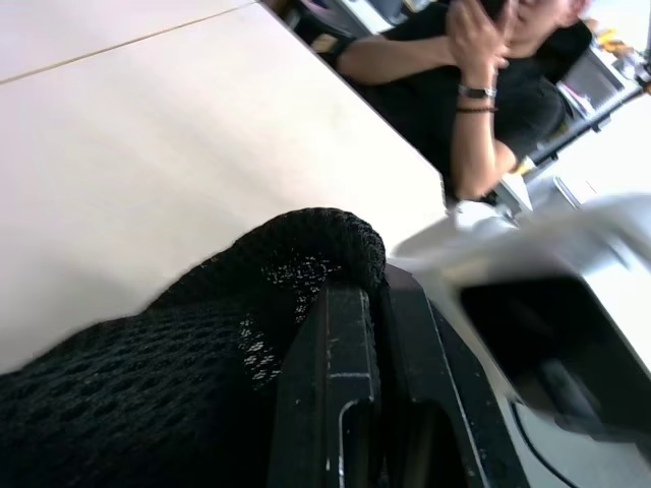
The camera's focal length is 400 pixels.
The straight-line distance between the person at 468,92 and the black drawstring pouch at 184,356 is 31.4 in.
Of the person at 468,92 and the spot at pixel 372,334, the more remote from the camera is the person at 468,92.
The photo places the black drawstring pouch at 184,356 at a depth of 3.6 in.
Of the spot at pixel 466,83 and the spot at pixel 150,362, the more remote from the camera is the spot at pixel 466,83.
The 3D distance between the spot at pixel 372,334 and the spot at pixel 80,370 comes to 2.5 in.
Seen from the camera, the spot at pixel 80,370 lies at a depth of 3.3 in.
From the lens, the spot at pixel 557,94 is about 33.8 in away.
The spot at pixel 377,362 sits 2.7 in from the camera.
